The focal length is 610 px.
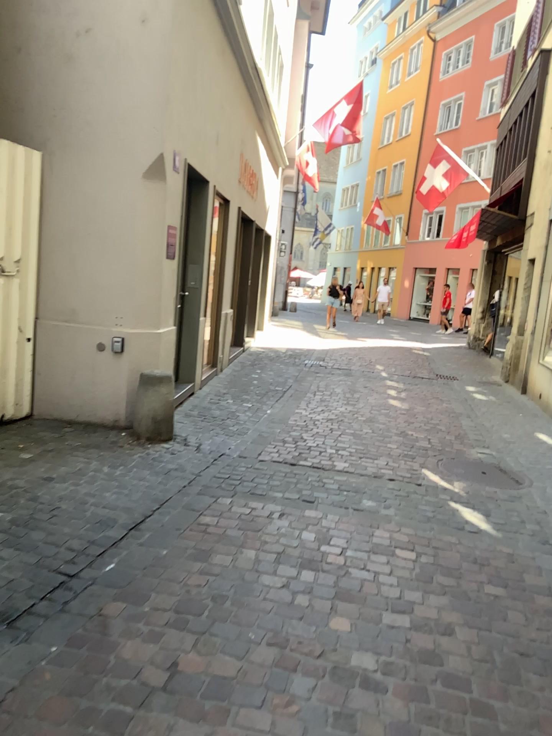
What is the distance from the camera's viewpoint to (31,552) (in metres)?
2.88

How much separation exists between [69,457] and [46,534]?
1.23 meters

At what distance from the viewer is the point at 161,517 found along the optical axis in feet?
11.3

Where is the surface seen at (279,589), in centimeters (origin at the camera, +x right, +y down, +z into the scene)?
(1, 100, 275)

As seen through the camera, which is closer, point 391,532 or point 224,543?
point 224,543

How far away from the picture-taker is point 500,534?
3.71 m

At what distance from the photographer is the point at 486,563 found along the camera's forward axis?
3271 mm

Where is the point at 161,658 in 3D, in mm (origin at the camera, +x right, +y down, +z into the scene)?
(-415, 1044, 2184)

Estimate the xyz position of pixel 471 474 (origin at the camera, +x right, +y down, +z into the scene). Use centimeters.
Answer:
(153, 86, 482)

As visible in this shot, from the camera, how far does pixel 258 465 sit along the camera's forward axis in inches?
180

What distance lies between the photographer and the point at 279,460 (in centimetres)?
476

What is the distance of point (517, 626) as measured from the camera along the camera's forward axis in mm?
2660

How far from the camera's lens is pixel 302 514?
3.69 meters

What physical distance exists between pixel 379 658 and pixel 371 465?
99.0 inches

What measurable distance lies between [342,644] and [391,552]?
37.9 inches

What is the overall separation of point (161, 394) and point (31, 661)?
9.32 ft

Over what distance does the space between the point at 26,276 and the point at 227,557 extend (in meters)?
3.10

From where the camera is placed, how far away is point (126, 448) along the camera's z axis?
4.63 m

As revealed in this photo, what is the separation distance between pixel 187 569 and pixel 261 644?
649mm
